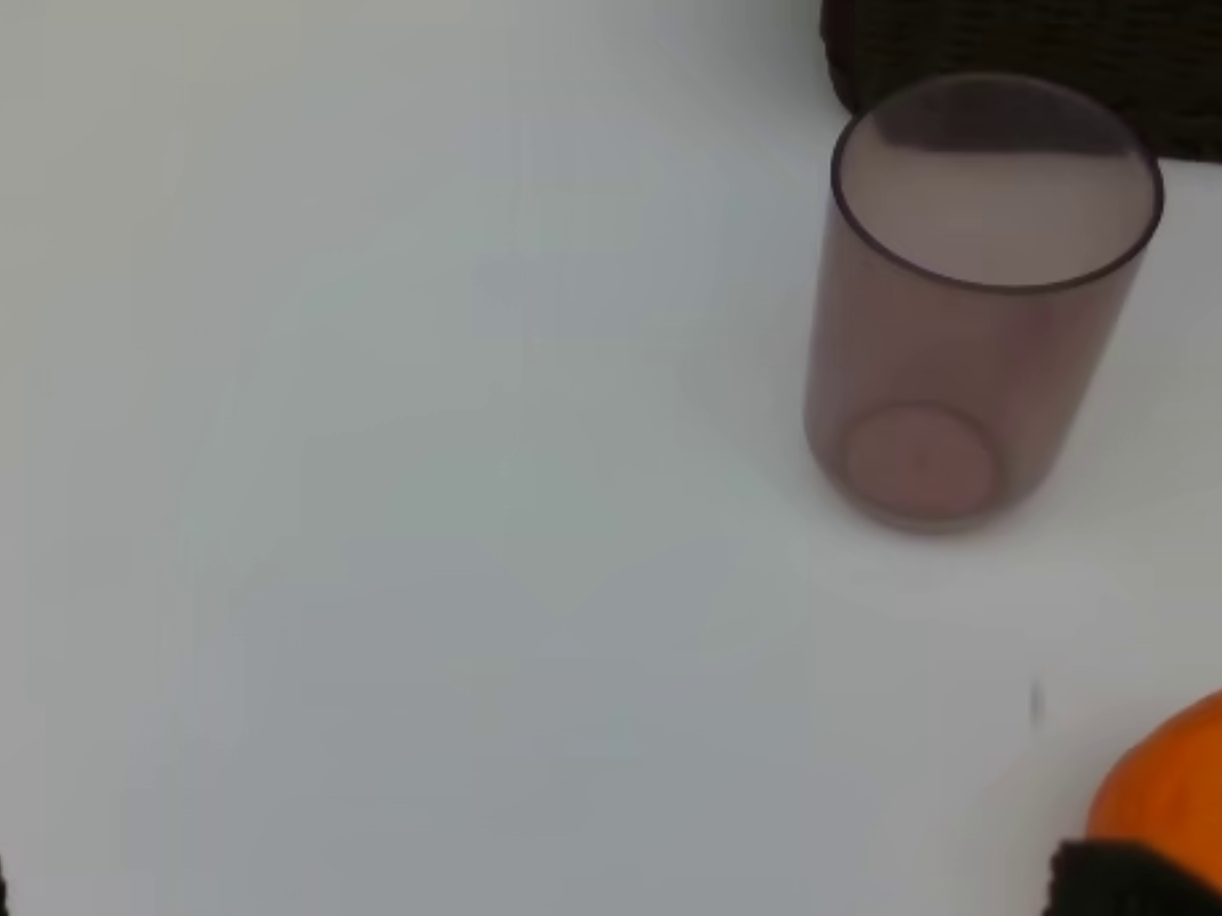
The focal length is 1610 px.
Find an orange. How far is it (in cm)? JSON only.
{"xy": [1220, 770], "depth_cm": 32.2}
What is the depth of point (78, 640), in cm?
40.4
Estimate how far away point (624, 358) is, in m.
0.451
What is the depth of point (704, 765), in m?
0.382
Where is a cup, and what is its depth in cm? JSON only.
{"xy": [978, 291], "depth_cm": 33.7}
